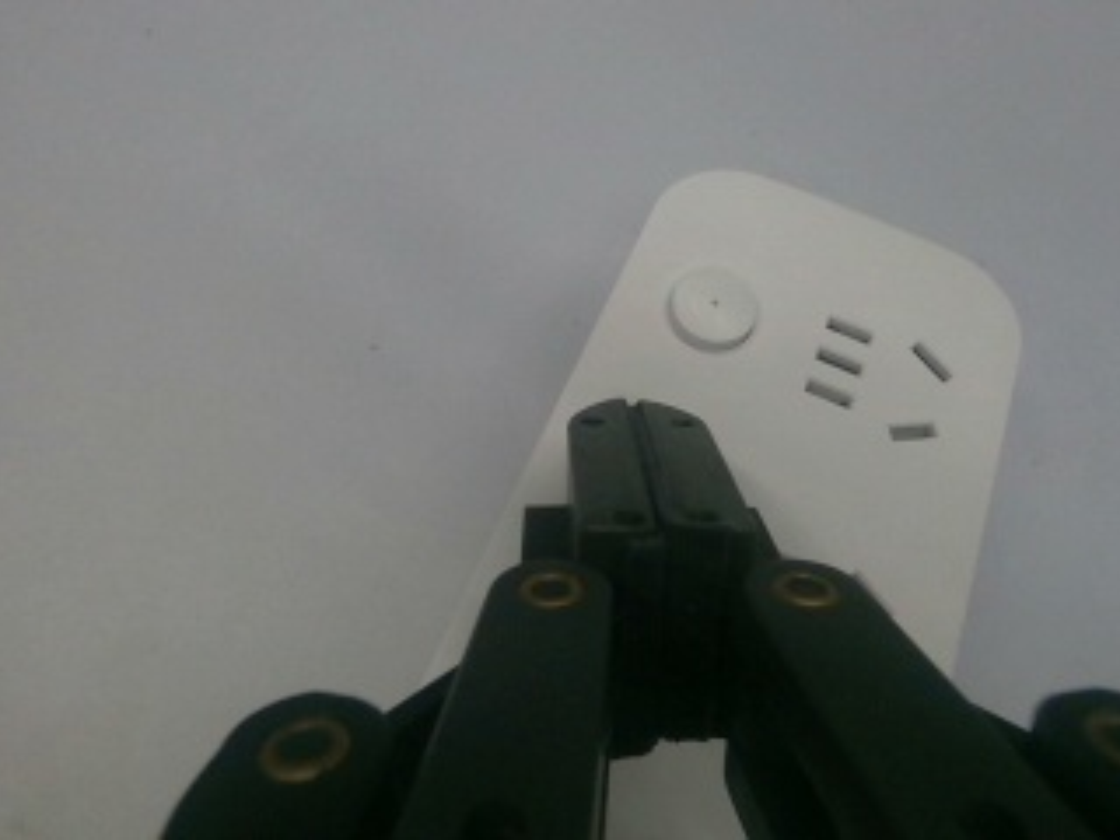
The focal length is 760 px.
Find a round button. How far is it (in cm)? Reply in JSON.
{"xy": [712, 309], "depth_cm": 12.4}
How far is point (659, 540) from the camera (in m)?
0.074
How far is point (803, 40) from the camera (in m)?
0.198
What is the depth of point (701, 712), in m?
0.077
